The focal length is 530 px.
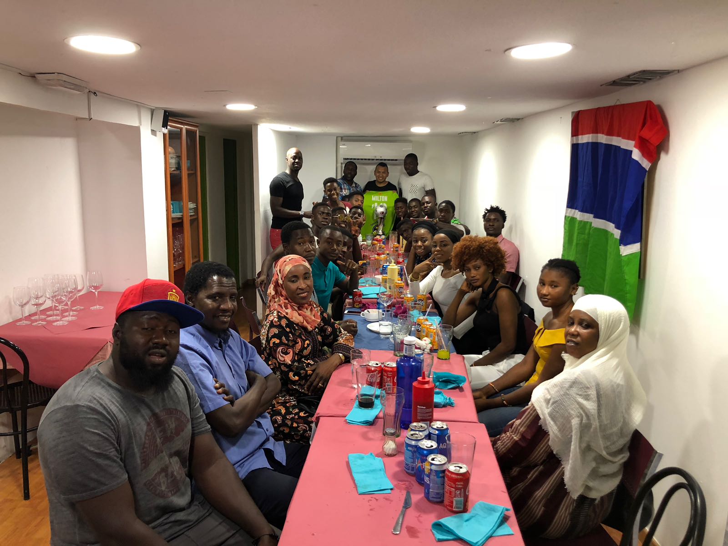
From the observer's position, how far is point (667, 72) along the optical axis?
8.64ft

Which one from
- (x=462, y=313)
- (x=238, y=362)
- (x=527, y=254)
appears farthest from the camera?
(x=527, y=254)

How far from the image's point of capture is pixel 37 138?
12.5 ft

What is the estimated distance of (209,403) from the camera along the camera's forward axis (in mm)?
1940

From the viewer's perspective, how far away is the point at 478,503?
1.55m

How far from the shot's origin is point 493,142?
6.67 metres

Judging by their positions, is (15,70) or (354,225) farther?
(354,225)

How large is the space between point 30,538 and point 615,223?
136 inches

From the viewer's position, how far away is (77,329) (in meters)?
3.32

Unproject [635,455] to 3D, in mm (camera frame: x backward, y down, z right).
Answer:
(-1839, 639, 949)

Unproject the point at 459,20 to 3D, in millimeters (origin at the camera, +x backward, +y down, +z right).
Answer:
(-1738, -836, 317)

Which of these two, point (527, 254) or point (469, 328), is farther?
point (527, 254)

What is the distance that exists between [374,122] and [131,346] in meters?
4.76

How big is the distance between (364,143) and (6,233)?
6.02 metres

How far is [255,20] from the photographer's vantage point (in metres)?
1.76

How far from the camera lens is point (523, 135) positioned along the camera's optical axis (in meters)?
5.33

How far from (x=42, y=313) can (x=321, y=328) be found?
2094 millimetres

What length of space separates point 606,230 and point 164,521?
9.16 feet

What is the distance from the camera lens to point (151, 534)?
4.96ft

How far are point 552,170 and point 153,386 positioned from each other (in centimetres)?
379

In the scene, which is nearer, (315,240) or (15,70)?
(15,70)

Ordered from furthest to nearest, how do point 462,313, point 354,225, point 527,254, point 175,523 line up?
point 354,225 → point 527,254 → point 462,313 → point 175,523

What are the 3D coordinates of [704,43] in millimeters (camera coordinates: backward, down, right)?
(-2018, -881, 1307)
